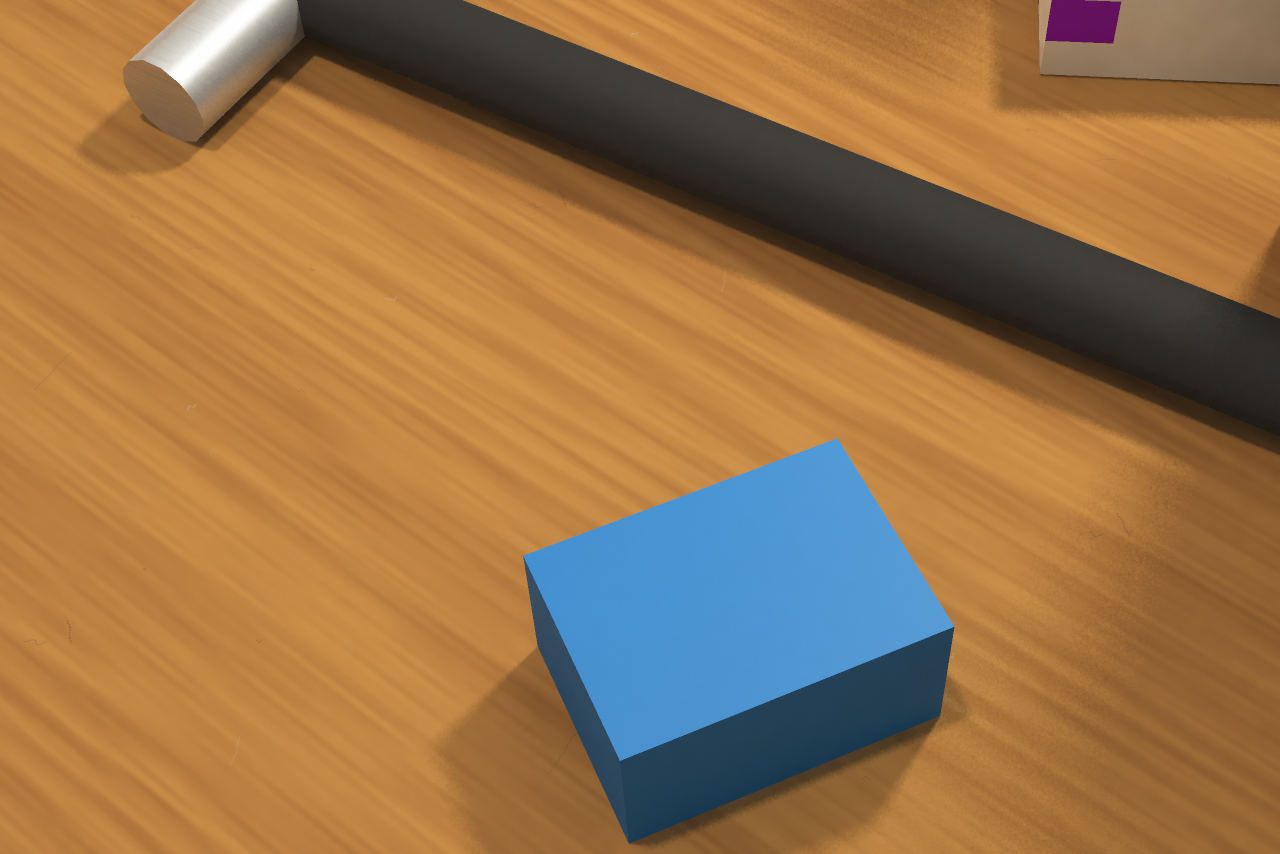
- depth reading for the block near (737, 637): 0.386 meters
- depth reading for point (514, 602): 0.435 meters
- depth reading for point (719, 388): 0.469 meters
